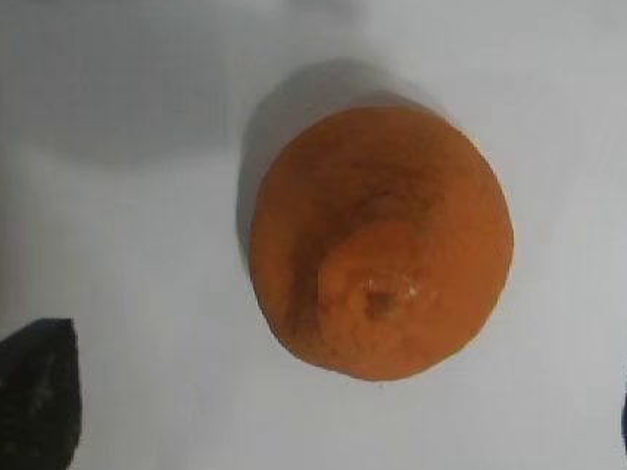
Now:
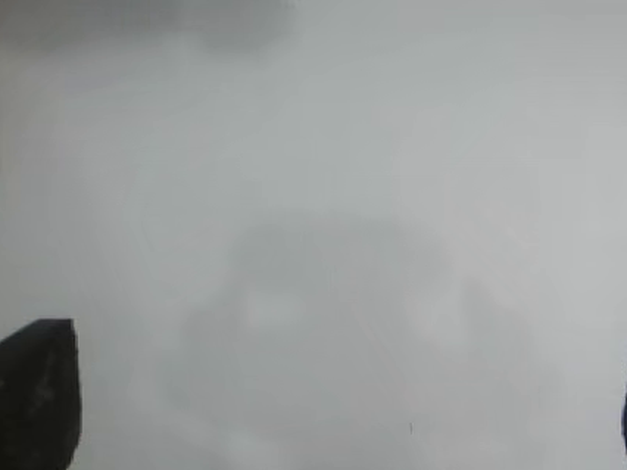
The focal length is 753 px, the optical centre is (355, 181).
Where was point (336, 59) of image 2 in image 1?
out of view
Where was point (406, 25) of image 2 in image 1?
out of view
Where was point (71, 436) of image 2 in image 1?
on the gripper
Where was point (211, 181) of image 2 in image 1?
out of view
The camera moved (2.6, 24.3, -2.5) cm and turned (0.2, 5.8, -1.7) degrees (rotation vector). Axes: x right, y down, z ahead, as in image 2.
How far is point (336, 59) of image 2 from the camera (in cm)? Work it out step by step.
In image 1: out of view, so can't triangulate
Depth ≈ 27.0 cm
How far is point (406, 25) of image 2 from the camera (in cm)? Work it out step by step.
In image 1: out of view, so can't triangulate
Depth ≈ 26.7 cm
